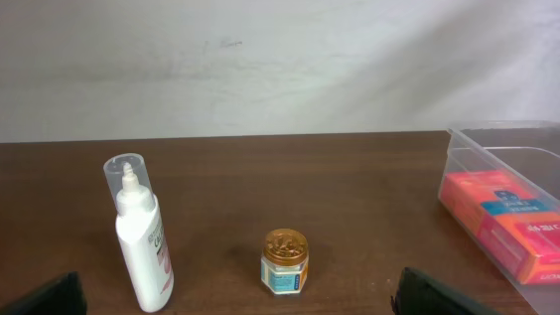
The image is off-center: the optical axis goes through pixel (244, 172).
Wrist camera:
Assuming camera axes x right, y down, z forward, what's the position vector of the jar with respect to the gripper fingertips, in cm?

[3.7, 3.7, 18.4]

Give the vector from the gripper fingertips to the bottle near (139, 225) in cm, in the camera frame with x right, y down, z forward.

[-7.7, 0.5, 14.5]

